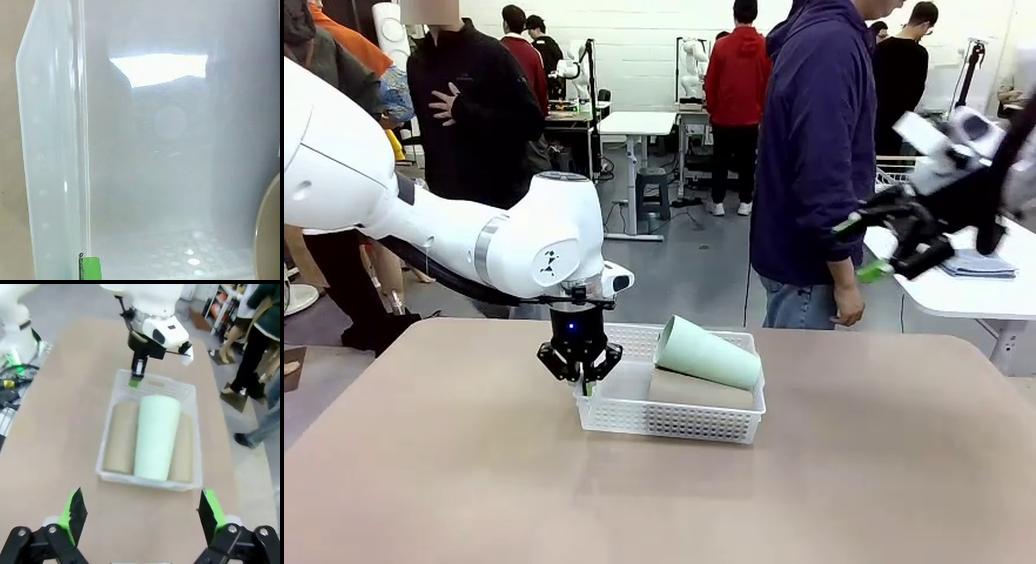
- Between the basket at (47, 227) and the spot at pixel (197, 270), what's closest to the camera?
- The basket at (47, 227).
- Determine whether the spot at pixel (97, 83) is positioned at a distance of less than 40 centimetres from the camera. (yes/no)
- Yes.
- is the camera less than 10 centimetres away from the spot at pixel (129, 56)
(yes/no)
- No.
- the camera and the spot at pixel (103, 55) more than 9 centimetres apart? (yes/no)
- Yes.
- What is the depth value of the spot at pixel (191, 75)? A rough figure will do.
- Approximately 18 centimetres.
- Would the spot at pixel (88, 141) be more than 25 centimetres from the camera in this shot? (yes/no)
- No.
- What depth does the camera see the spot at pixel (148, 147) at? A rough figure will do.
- Approximately 19 centimetres.
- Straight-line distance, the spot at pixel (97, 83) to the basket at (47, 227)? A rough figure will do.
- Approximately 9 centimetres.
